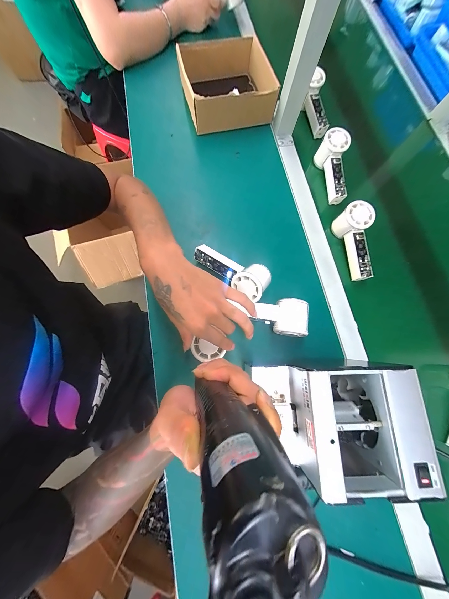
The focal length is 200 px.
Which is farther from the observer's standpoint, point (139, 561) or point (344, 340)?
point (139, 561)

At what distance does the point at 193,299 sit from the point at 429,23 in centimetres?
104.6

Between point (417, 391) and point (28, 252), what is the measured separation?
18.73 inches

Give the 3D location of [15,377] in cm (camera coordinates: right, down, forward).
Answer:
(-22.7, 8.5, 21.2)

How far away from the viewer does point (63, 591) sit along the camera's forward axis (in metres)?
0.582

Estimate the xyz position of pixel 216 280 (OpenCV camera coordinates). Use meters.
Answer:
(-0.011, -0.025, 0.265)

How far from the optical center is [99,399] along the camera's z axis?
34.8cm

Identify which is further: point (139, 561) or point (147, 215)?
point (139, 561)

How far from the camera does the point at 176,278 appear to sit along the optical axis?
0.767 ft

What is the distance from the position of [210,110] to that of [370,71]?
2.661 ft

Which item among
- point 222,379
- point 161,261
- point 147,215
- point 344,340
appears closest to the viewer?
point 222,379

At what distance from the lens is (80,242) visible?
29.69 inches

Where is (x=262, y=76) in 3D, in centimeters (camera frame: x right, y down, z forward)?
(9.5, -55.7, 48.8)

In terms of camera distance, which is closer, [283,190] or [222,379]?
[222,379]

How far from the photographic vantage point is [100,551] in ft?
2.310

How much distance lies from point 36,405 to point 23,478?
0.253ft

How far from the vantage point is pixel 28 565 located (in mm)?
184

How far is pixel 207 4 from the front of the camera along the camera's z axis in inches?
21.97

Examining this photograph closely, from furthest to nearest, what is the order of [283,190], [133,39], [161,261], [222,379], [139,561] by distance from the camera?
[139,561] → [133,39] → [283,190] → [161,261] → [222,379]

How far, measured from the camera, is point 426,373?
16.39 inches

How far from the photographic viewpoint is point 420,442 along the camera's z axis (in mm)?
202

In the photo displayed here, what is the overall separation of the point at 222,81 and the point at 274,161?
0.892 feet

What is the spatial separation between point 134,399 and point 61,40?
1.077m
